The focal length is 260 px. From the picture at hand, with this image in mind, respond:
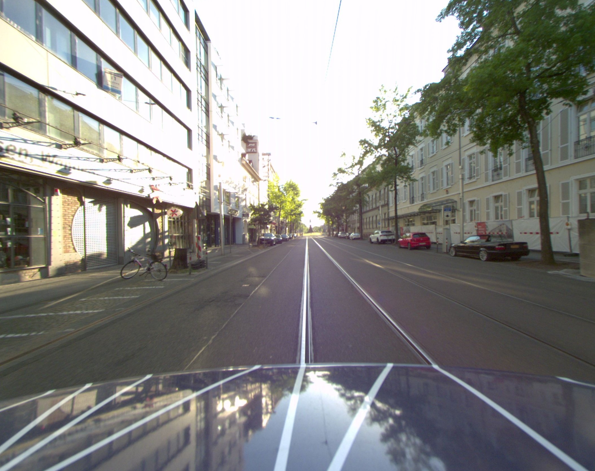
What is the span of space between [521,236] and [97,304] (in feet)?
68.2

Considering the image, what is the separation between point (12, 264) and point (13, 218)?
2.87 meters

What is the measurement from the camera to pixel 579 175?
1273cm

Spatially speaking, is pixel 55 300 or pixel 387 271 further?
pixel 387 271

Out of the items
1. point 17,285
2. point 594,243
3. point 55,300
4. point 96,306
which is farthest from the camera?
point 17,285

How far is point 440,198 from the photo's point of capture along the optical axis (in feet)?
86.3

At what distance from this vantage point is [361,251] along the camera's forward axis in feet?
67.1

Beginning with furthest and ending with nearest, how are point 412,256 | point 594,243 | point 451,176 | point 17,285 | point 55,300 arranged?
1. point 451,176
2. point 412,256
3. point 17,285
4. point 594,243
5. point 55,300

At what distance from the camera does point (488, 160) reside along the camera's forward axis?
63.0 ft

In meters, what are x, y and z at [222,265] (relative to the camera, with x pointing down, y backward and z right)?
(1.61, -13.92, -4.01)

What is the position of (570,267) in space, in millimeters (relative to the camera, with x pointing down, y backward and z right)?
(1254, -9888, 10803)

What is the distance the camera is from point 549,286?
7168 mm

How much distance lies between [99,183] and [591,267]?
717 inches

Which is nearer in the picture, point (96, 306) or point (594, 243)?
point (96, 306)

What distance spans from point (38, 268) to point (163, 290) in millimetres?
5134

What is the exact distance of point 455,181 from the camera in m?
23.6

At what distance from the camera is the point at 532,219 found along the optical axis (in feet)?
51.8

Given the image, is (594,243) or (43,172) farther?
(43,172)

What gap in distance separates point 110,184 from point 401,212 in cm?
3509

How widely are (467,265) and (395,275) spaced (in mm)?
4780

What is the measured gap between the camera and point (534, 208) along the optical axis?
51.5 feet

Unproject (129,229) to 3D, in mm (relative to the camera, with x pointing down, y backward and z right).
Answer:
(-329, -13920, -8961)

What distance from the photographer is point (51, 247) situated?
9.68 meters
